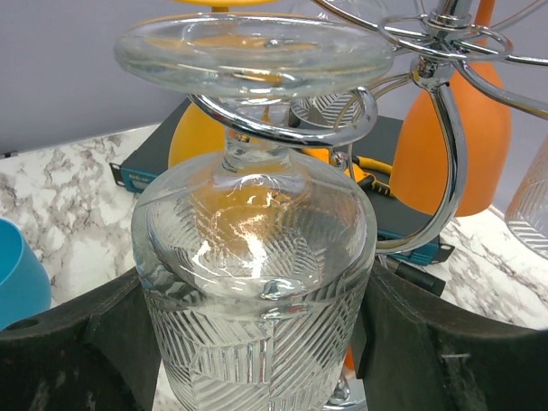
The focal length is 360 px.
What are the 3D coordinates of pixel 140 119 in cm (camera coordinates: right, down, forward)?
(-26.1, -16.7, 69.3)

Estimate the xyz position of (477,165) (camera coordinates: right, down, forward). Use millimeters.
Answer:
(146, -29, 252)

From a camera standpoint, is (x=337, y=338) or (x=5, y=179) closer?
(x=337, y=338)

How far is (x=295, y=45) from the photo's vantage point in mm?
73

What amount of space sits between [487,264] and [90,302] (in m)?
0.51

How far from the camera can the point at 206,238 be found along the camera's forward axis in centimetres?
8.0

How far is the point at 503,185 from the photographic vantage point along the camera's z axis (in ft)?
1.78

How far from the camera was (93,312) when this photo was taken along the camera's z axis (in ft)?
0.28

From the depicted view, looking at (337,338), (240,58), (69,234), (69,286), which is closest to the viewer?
(240,58)

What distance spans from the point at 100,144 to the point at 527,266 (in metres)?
0.69

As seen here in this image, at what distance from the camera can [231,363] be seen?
0.09 meters

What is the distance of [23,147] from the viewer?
620 mm

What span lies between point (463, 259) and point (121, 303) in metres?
0.49

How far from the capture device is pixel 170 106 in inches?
27.79

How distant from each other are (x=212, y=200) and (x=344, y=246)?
0.109ft

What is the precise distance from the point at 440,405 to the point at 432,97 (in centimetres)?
14.3

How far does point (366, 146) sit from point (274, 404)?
0.52 m

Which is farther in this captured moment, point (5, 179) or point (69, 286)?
point (5, 179)

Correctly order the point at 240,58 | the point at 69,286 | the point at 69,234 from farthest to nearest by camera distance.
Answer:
1. the point at 69,234
2. the point at 69,286
3. the point at 240,58

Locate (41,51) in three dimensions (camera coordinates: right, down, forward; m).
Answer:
(-0.360, -0.238, 0.547)

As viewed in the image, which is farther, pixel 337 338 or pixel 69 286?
pixel 69 286

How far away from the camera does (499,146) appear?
0.25 m

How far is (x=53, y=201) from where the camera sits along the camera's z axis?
0.51 meters
